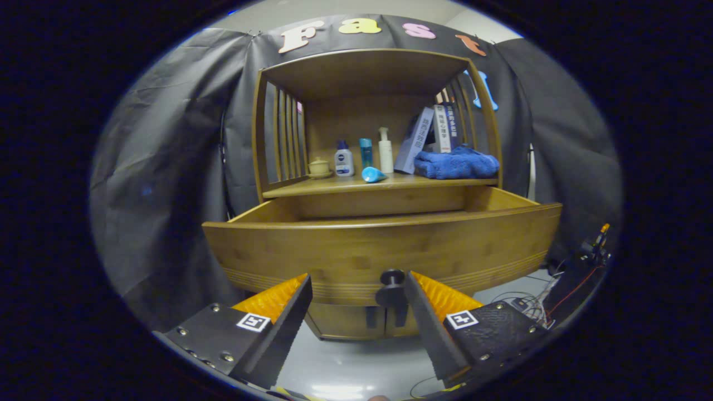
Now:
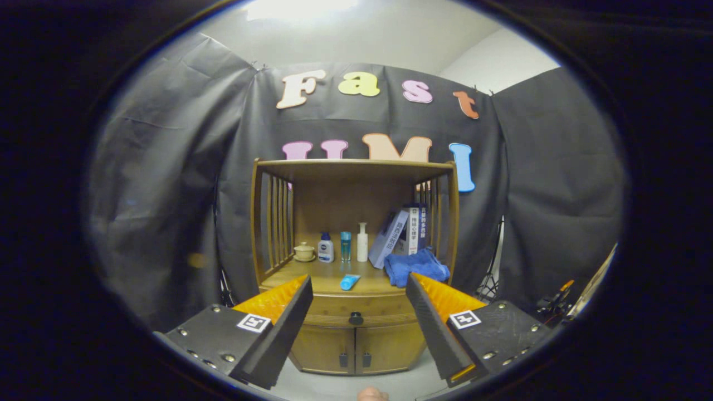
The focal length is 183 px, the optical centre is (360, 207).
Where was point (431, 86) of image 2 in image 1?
[432, 28]
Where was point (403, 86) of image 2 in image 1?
[403, 27]
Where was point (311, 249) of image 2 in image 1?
[326, 162]
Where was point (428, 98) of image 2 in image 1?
[431, 35]
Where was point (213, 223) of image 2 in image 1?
[220, 162]
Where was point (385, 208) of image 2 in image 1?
[406, 117]
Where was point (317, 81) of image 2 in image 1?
[317, 29]
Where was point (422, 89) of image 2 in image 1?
[423, 29]
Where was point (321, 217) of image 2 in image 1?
[336, 133]
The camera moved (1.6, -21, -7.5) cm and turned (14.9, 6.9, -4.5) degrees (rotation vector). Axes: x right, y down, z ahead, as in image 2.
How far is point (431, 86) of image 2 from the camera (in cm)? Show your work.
Match in image 1: (432, 28)
Lens distortion: too large to triangulate
Depth by eye ≈ 85.1 cm
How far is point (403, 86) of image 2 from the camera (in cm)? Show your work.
Match in image 1: (403, 27)
Lens distortion: too large to triangulate
Depth by eye ≈ 83.7 cm
